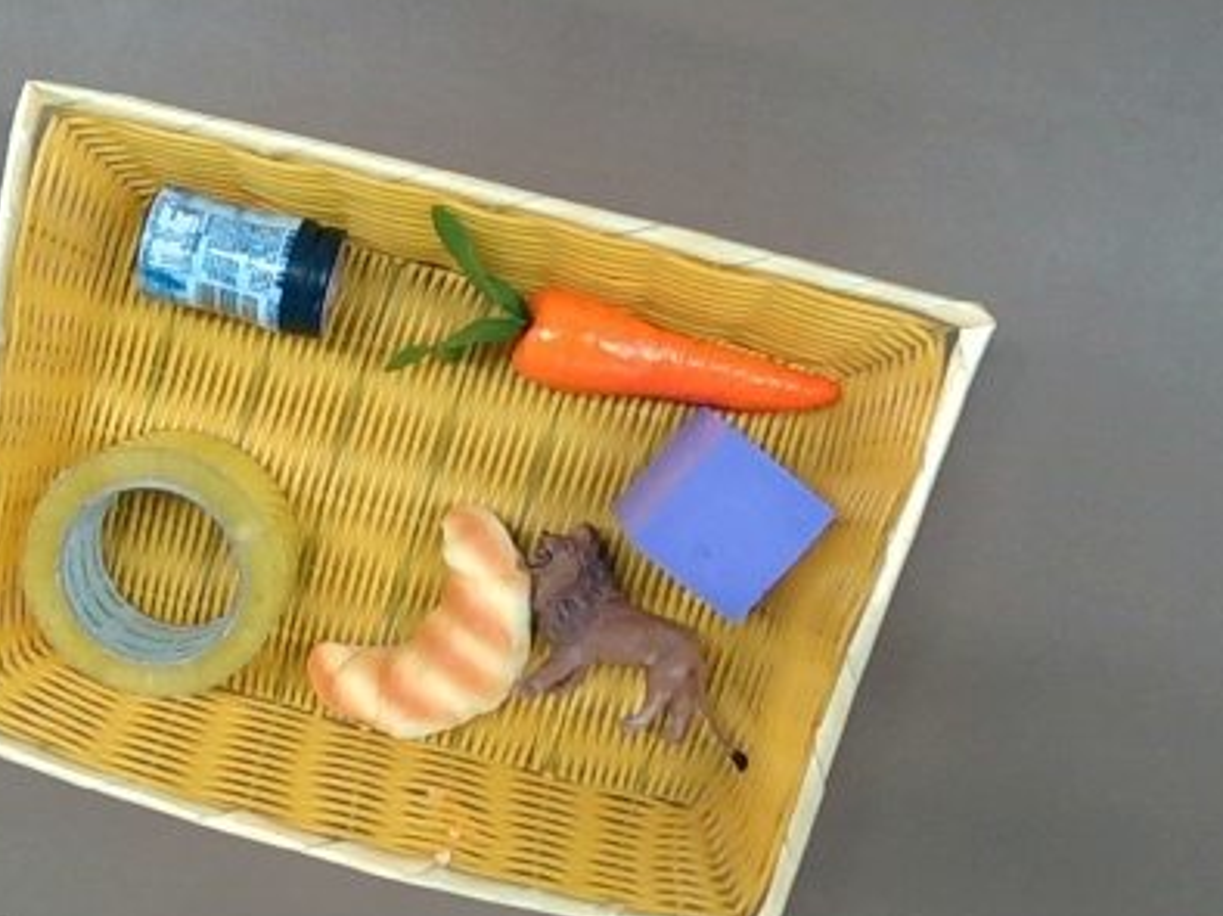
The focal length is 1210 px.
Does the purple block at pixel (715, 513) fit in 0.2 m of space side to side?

Yes

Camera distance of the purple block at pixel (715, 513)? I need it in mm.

483 mm

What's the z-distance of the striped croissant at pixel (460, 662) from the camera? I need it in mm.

532 mm

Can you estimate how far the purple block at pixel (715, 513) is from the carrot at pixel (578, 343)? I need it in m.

0.090 m

